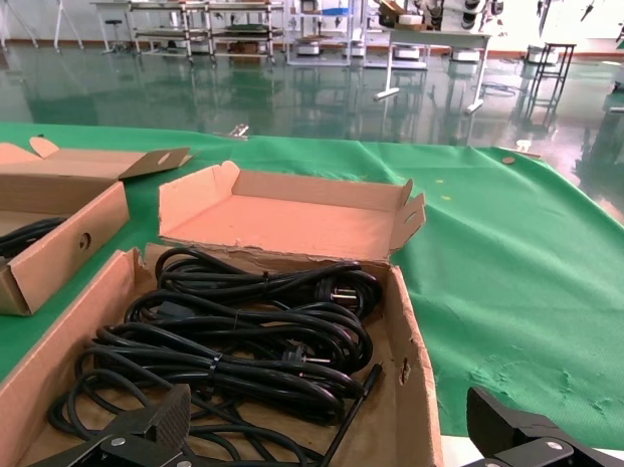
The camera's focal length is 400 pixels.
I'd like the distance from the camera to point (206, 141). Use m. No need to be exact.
0.73 metres from the camera.
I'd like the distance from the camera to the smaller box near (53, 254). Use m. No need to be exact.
0.36 metres from the camera.
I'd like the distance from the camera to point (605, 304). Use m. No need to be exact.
0.36 metres from the camera.
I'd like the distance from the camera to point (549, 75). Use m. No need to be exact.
4.02 metres from the camera.
